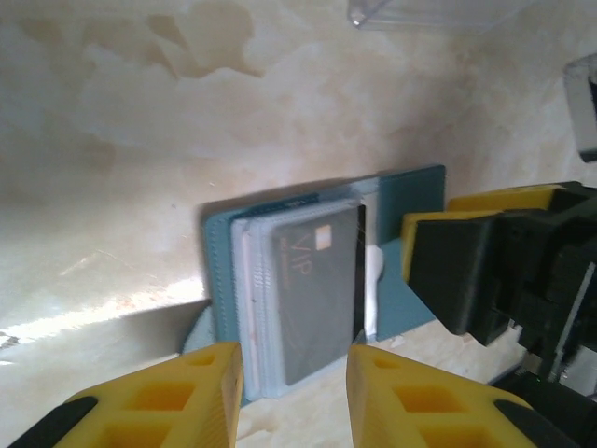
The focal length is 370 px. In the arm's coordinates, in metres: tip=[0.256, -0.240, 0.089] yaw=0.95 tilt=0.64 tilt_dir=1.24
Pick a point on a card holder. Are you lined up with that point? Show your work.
Card holder: pixel (415, 191)
Where the gripper would land, going straight down: (189, 265)
Gap right in the image ~ 0.134 m
Gap up in the image ~ 0.019 m
Image right, in the arm's axes = (cos(yaw), sin(yaw)) = (cos(0.95), sin(0.95)) = (0.582, 0.813)
Image up, in the arm's axes = (-sin(yaw), cos(yaw)) = (-0.813, 0.582)
Move = gap right * image right + gap up * image up = 0.134 * (0.582, 0.813) + 0.019 * (-0.813, 0.582) = (0.063, 0.120) m
New position = tip + move = (0.256, -0.240) + (0.063, 0.120) = (0.319, -0.120) m
Length of the move = sqrt(0.063**2 + 0.120**2) = 0.136 m
Lined up (within 0.02 m)? 0.136 >= 0.02, so no
